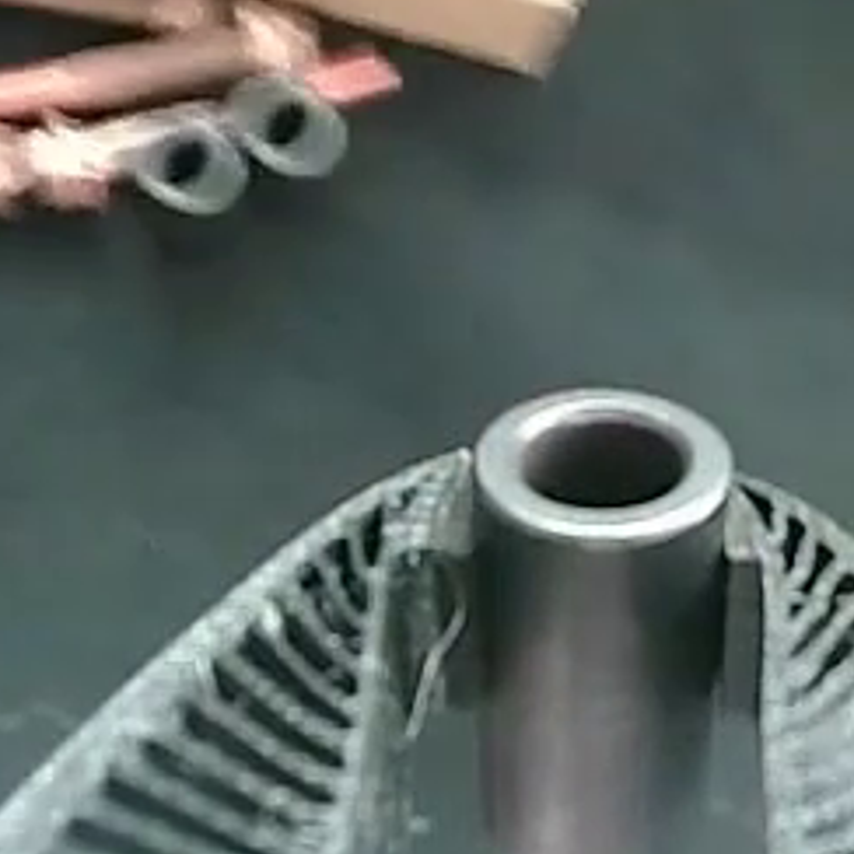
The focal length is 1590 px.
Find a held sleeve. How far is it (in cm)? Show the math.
Pixel: (600, 712)
Endpoints: (477, 645), (722, 645)
Size in pixels = 722 - 477 = 245 px
Actual size ≈ 1.9 cm
Distance = focal length * actual size / size in pixels = 1590 * 1.9 / 245 = 12.3 cm
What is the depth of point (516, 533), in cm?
11.6
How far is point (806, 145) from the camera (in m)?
0.376
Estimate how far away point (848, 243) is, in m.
0.373
